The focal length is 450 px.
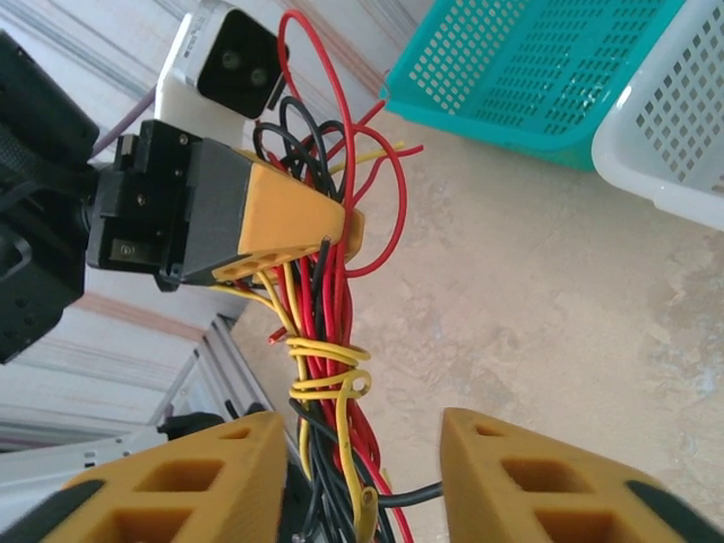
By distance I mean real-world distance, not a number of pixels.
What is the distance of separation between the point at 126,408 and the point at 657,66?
846mm

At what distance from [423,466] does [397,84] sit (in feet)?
1.32

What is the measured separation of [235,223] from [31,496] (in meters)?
0.35

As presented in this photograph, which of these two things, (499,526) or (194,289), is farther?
(194,289)

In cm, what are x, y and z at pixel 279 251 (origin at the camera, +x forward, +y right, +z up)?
(17.2, -3.1, 0.7)

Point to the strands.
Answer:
(327, 358)

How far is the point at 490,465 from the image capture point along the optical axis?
0.224 feet

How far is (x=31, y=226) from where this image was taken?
24.0cm

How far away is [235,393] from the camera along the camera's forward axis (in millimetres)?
655

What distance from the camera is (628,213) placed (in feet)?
1.24

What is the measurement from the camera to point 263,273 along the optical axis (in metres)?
0.20

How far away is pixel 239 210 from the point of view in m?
0.17

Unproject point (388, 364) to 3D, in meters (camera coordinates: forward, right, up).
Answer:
(0.489, 0.032, -0.105)

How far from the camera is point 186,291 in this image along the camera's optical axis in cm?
72.7

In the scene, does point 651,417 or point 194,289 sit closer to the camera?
point 651,417

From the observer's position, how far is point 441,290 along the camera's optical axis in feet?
1.57

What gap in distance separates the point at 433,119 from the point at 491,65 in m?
0.17

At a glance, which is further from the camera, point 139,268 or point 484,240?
point 484,240
